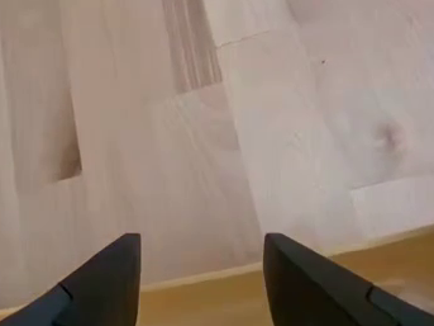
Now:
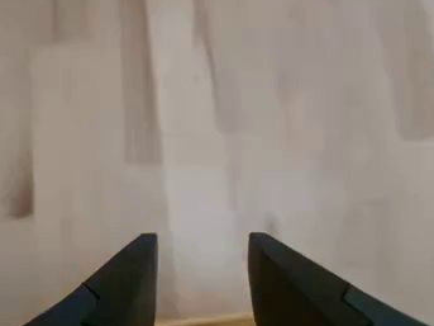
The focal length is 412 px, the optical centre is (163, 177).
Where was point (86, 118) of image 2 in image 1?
[125, 51]
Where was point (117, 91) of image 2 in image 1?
[155, 11]
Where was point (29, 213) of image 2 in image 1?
[77, 172]
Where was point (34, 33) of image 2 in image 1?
out of view
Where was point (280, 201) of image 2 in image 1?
[395, 99]
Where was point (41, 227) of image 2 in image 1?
[89, 187]
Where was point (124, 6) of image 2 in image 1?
out of view
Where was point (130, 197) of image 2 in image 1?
[188, 132]
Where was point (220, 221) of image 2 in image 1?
[310, 141]
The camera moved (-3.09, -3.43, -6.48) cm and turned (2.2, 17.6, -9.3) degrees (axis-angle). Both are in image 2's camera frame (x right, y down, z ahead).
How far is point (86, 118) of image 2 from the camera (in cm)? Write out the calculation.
Same point in image 1: (125, 51)
Lens distortion: small
Corrected for the turn = (125, 51) rotated by (-2.2, -17.6, 9.3) degrees = (13, 44)
Shift in y = 44 − 118 = -74 px
Pixels from centre = 44 − 177 = -133 px
Depth = (focal length × move down − pixels from centre × move ahead) / shift = (412 × (-3.43) − (-133) × (-6.48)) / (-74) = (-1413.16 − 861.84) / (-74) = -2275 / (-74) = 30.7 cm
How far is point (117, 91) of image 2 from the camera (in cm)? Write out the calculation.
Same point in image 1: (155, 11)
Lens distortion: small
Corrected for the turn = (155, 11) rotated by (-2.2, -17.6, 9.3) degrees = (53, 13)
Shift in y = 13 − 91 = -78 px
Pixels from centre = 13 − 177 = -164 px
Depth = (focal length × move down − pixels from centre × move ahead) / shift = (412 × (-3.43) − (-164) × (-6.48)) / (-78) = (-1413.16 − 1062.72) / (-78) = -2475.88 / (-78) = 31.7 cm
